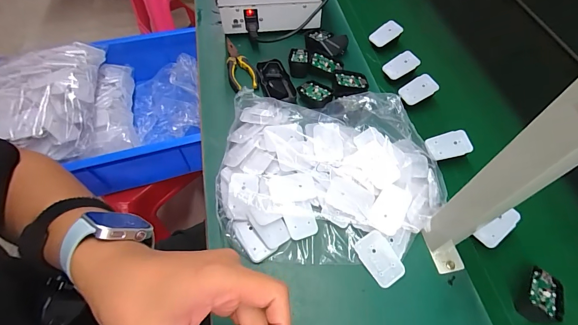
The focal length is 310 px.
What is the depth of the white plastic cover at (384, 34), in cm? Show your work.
Edge pixels: (371, 45), (400, 24)
True size across the view: about 7.6 cm
Size in pixels = sqrt((400 - 371)^2 + (45 - 24)^2) = 36 px
Depth = focal length * true size / size in pixels = 310 * 7.6 / 36 = 65.4 cm
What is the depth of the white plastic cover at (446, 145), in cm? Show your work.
Edge pixels: (428, 151), (469, 140)
True size across the view: about 7.2 cm
Size in pixels = sqrt((469 - 428)^2 + (151 - 140)^2) = 42 px
Depth = focal length * true size / size in pixels = 310 * 7.2 / 42 = 53.1 cm
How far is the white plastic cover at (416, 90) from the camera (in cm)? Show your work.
Edge pixels: (401, 100), (434, 80)
True size across the view: about 7.3 cm
Size in pixels = sqrt((434 - 401)^2 + (100 - 80)^2) = 39 px
Depth = focal length * true size / size in pixels = 310 * 7.3 / 39 = 58.0 cm
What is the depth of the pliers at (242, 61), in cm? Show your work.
Edge pixels: (227, 37), (236, 93)
True size across the view: about 11.3 cm
Size in pixels = sqrt((236 - 227)^2 + (93 - 37)^2) = 57 px
Depth = focal length * true size / size in pixels = 310 * 11.3 / 57 = 61.5 cm
